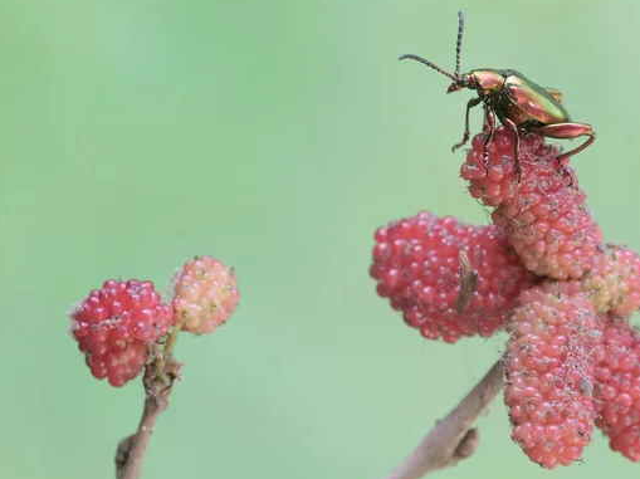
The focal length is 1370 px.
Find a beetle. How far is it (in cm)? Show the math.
Position in the image: (513, 104)
Opposite edges: (408, 54), (589, 145)
Span in pixels = √((589 − 408)² + (145 − 54)²) = 203 px
Actual span ≈ 2.5 cm
Distance from the camera = focal length × actual span / span in pixels = 1370 × 2.5 / 203 = 16.9 cm
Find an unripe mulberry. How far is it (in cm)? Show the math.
Position in the image: (552, 374)
Opposite edges: (550, 468), (553, 283)
Span in pixels = √((553 − 550)² + (468 − 283)²) = 185 px
Actual span ≈ 2.1 cm
Distance from the camera = focal length × actual span / span in pixels = 1370 × 2.1 / 185 = 15.6 cm
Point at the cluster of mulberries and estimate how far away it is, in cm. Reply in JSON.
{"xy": [541, 306], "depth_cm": 16.5}
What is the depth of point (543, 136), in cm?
16.7
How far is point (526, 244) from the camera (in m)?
0.17
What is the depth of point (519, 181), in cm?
16.2
